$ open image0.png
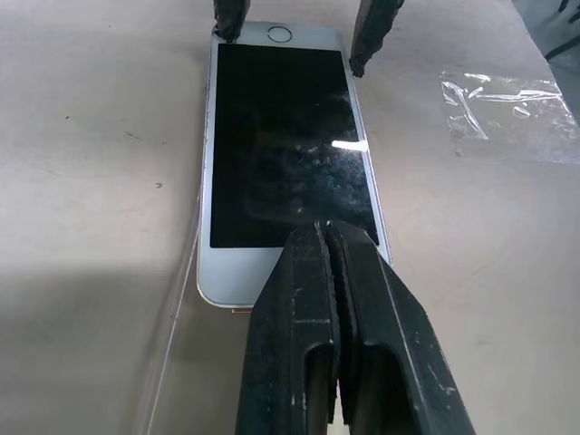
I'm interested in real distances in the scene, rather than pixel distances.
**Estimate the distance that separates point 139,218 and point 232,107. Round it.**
Roughly 0.05 m.

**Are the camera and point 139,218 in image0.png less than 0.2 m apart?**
Yes

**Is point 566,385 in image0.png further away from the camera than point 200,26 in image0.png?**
No

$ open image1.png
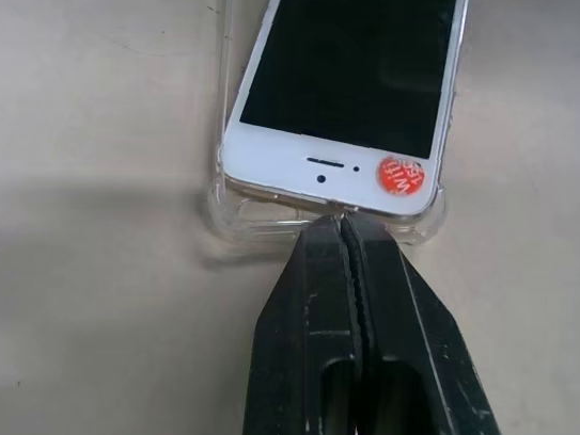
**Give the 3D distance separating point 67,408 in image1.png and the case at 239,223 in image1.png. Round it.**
Somewhere around 0.05 m.

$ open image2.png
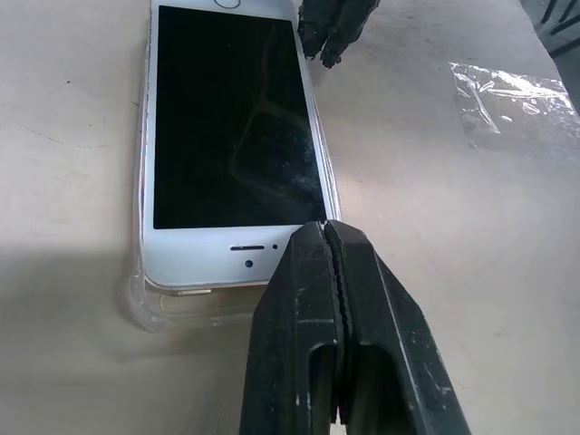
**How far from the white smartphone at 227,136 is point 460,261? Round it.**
Looks like 0.09 m.

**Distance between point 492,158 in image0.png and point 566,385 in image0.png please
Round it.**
About 0.09 m apart.

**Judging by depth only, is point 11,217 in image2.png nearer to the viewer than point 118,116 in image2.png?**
Yes

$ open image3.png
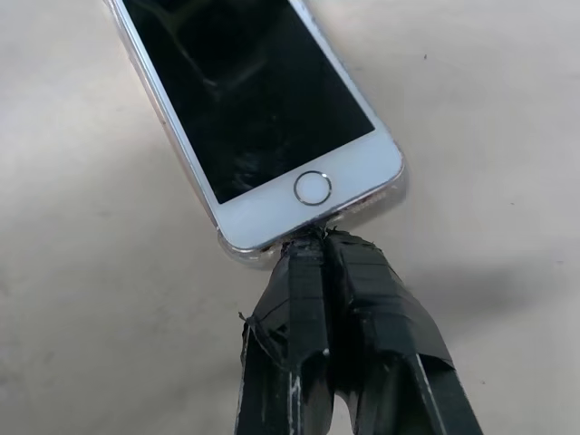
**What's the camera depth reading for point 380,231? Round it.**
It's roughly 0.11 m from the lens.

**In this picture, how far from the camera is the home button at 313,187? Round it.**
Maybe 0.10 m.

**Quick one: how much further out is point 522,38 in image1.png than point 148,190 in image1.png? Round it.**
My estimate is 0.03 m.

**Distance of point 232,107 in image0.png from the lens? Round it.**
I'd estimate 0.13 m.

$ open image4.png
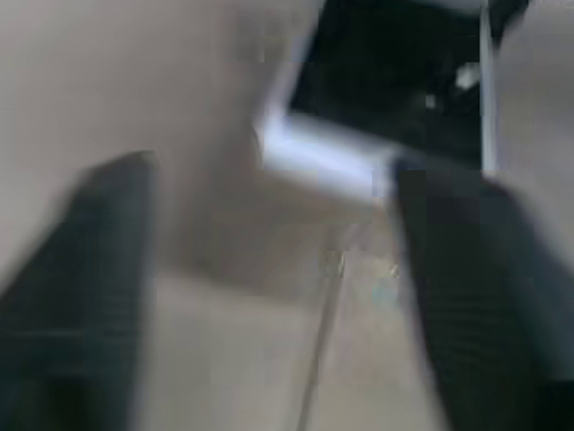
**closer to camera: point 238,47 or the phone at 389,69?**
It looks like the phone at 389,69 is nearer.

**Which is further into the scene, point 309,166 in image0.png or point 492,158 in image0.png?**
point 492,158 in image0.png

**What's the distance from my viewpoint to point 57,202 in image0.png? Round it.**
Roughly 0.11 m.

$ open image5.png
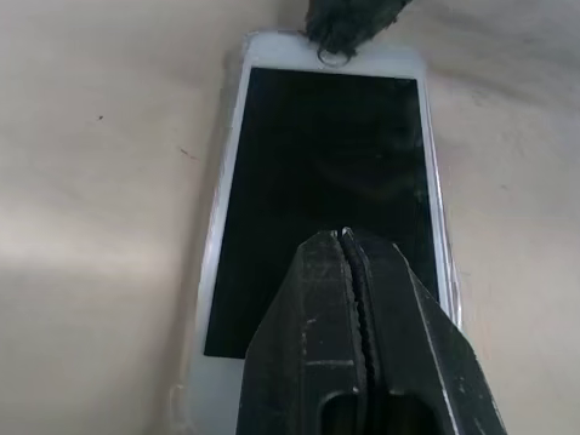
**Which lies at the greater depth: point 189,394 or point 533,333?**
Point 533,333, by depth.

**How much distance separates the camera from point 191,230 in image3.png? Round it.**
About 0.11 m from the camera.

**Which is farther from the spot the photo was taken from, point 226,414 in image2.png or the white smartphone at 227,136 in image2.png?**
It would be the white smartphone at 227,136 in image2.png.

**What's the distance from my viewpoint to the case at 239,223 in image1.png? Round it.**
Roughly 0.10 m from the viewpoint.

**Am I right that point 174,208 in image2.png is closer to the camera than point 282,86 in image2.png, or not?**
Yes

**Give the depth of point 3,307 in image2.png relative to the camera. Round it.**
Close to 0.08 m.

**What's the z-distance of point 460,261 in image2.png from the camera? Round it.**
Somewhere near 0.12 m.

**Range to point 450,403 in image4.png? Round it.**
Roughly 0.09 m from the viewpoint.

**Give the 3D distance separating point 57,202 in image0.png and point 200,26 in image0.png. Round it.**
About 0.10 m, straight-line.

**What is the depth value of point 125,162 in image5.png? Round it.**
The camera is 0.12 m from point 125,162 in image5.png.

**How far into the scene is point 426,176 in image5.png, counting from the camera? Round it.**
0.13 m from the camera.

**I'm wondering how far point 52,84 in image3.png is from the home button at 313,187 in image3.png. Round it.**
It comes to 0.10 m.

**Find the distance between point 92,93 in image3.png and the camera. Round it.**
Around 0.12 m.

